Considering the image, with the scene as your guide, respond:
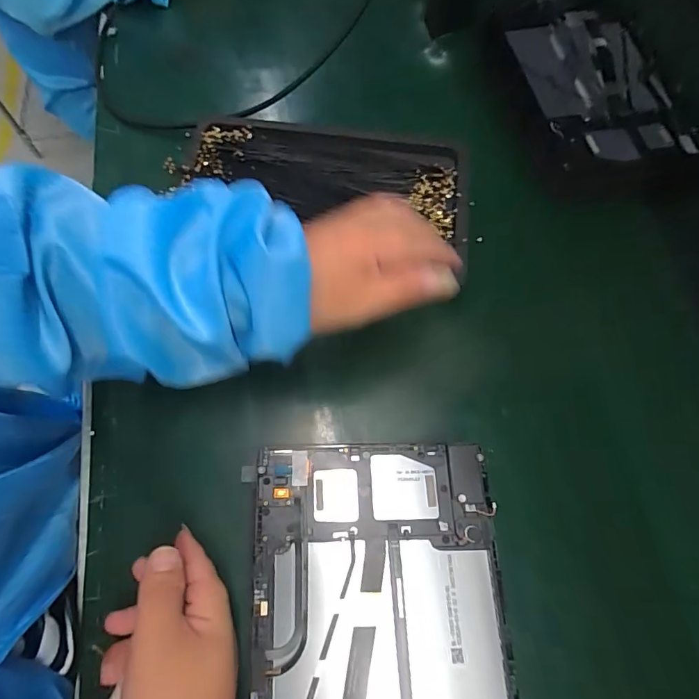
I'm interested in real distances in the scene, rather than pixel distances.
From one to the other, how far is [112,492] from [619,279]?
0.458m

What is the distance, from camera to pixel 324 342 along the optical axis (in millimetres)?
366

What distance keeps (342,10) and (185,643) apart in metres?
0.614

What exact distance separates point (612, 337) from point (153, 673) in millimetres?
433

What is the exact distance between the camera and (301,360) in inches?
14.21

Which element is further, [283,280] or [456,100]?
[456,100]

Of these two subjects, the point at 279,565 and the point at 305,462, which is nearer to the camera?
the point at 279,565

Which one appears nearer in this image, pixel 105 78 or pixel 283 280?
pixel 283 280

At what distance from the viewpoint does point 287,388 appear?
1.178 ft

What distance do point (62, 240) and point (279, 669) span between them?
26.6 centimetres

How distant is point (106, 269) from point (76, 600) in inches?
8.46

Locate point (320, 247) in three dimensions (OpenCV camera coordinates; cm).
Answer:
(-1.7, -5.5, 24.6)

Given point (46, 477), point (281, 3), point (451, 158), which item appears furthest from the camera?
point (281, 3)

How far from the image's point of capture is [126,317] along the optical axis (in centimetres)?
24.6

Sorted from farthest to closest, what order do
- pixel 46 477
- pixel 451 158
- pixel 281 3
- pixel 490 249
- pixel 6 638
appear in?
pixel 281 3, pixel 451 158, pixel 490 249, pixel 46 477, pixel 6 638

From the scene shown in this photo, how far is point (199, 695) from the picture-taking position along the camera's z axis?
0.205 meters

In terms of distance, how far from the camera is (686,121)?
0.461 metres

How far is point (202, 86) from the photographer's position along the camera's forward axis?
1.579 feet

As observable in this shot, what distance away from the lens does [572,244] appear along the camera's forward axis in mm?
415

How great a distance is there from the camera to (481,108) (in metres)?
0.460

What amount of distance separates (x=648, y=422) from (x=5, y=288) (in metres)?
0.488

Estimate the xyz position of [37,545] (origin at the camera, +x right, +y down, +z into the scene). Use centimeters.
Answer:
(-18.5, 11.6, 24.3)

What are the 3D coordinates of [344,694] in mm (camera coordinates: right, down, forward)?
(-3, 195, 236)
